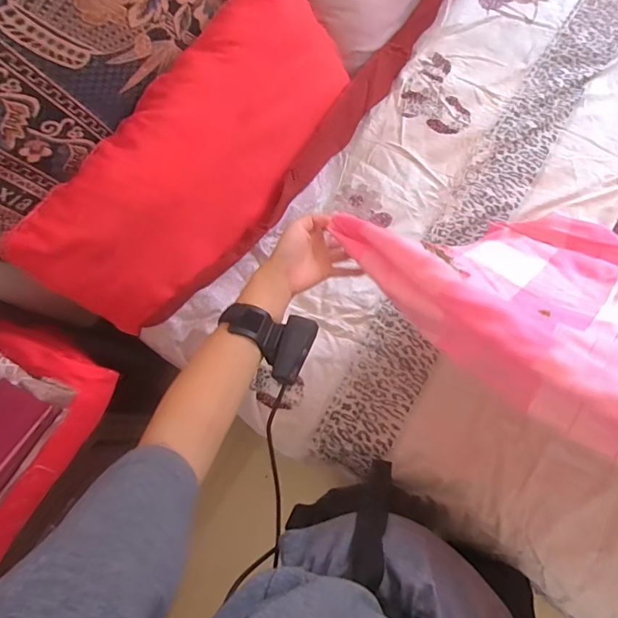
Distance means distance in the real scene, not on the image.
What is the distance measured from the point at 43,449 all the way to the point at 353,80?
92.5 centimetres

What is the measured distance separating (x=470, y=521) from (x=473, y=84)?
0.903 metres

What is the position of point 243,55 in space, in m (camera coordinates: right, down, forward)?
(-0.110, -0.442, 0.748)

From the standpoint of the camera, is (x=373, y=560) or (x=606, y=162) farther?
(x=606, y=162)

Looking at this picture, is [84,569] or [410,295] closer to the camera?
[84,569]

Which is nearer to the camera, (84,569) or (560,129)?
(84,569)

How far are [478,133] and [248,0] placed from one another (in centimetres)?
53.3

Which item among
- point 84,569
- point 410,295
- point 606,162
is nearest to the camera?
point 84,569

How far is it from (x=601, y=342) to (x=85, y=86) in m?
0.777

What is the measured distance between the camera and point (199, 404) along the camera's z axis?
0.405 metres

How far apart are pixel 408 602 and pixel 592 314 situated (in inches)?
19.57

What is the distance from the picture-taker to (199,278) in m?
0.815

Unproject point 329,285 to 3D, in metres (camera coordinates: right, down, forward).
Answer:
(0.046, -0.051, 0.890)

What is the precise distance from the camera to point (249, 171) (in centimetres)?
76.9

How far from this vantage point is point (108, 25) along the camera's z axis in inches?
25.92

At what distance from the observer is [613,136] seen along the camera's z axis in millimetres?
883

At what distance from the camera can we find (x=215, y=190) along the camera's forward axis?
0.721m

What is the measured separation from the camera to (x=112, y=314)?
78.7cm

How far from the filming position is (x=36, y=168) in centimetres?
68.8

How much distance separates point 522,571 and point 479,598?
467mm

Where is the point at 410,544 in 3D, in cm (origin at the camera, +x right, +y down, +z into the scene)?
(9.6, 21.6, 41.7)

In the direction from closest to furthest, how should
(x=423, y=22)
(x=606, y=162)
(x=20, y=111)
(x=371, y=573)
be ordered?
(x=371, y=573) → (x=20, y=111) → (x=606, y=162) → (x=423, y=22)

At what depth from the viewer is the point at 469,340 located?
0.464 metres
